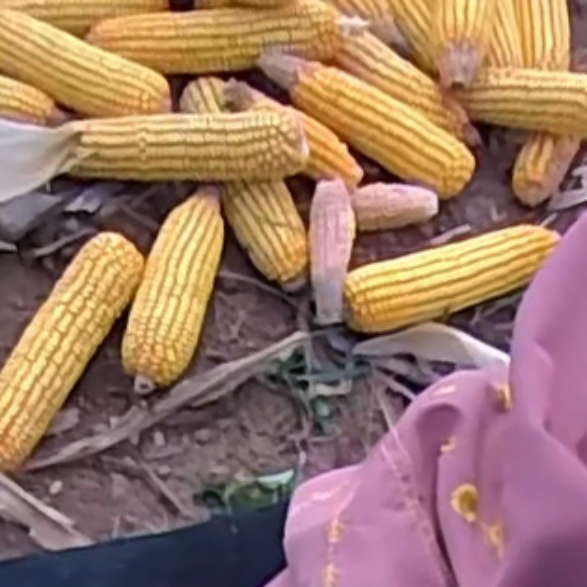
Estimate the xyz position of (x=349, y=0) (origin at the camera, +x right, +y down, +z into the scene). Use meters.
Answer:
(0.050, -0.262, 1.053)

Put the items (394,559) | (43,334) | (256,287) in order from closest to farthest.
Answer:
(394,559) < (43,334) < (256,287)

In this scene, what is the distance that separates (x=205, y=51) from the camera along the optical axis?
1.01 metres

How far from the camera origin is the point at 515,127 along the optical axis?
3.499 feet

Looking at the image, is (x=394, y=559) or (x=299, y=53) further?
(x=299, y=53)

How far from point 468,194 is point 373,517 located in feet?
2.39

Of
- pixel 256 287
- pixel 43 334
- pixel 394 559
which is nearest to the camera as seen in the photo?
pixel 394 559

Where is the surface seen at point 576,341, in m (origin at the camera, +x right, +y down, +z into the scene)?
(0.077, 0.013, 0.318)

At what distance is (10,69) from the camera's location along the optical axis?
1008 millimetres

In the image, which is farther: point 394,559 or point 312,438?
point 312,438

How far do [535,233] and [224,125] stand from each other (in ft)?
0.90

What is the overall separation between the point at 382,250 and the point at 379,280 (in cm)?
7.2

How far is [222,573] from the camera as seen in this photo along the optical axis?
0.40m

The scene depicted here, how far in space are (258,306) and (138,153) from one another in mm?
157

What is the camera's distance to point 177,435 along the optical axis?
878mm

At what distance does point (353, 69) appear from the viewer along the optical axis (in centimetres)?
101.7

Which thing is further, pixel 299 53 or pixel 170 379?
pixel 299 53

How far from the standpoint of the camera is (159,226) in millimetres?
952

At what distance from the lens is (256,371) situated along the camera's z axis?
88.8 centimetres

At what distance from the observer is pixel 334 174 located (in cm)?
97.2

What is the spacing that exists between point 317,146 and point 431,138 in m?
0.11

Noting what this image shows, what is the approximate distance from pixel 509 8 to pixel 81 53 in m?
0.39

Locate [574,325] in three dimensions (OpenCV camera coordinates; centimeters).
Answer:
(7.8, 0.9, 32.1)
